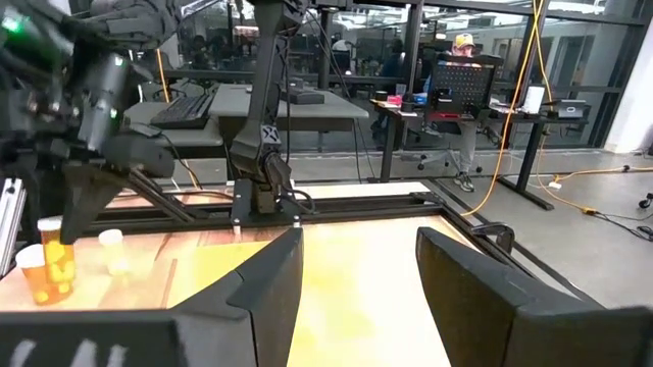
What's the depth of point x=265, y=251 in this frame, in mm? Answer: roughly 86 millimetres
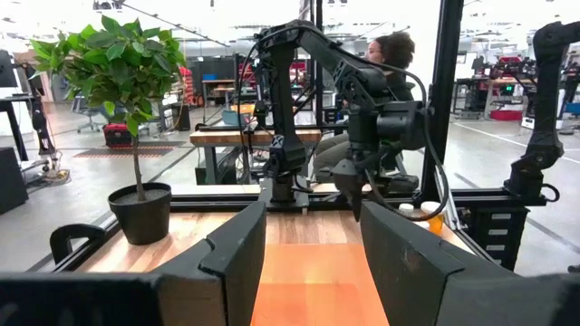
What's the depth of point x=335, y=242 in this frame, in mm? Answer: roughly 603 millimetres
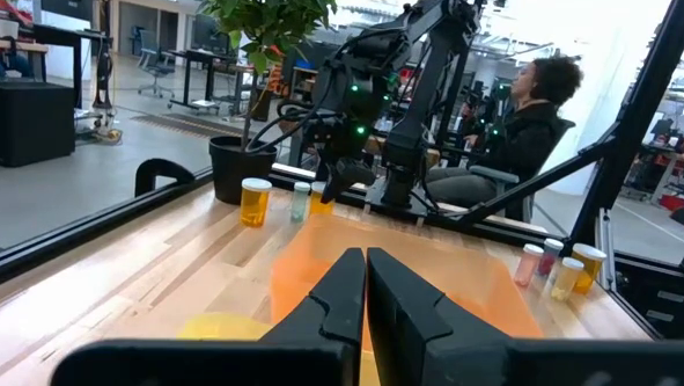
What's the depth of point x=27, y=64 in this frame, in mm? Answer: roughly 3355 millimetres
